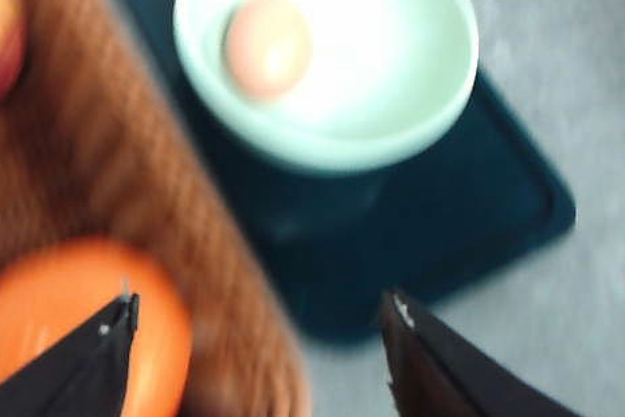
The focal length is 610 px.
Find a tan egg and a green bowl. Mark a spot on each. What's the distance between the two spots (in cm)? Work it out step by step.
Tan egg: at (269, 46), depth ≈ 29.5 cm
Green bowl: at (390, 43), depth ≈ 32.4 cm
Gap in the image plane ≈ 6.5 cm
Depth gap = 32.4 − 29.5 = 2.9 cm
Distance = √(gap in the image plane² + depth gap²) = √(6.5² + 2.9²) = 7.1 cm
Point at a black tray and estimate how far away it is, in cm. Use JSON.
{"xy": [491, 206], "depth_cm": 31.6}
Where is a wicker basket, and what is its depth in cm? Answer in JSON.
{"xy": [89, 151], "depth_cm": 26.3}
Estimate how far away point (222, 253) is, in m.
0.218
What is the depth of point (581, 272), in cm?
31.4
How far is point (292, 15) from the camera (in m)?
0.302
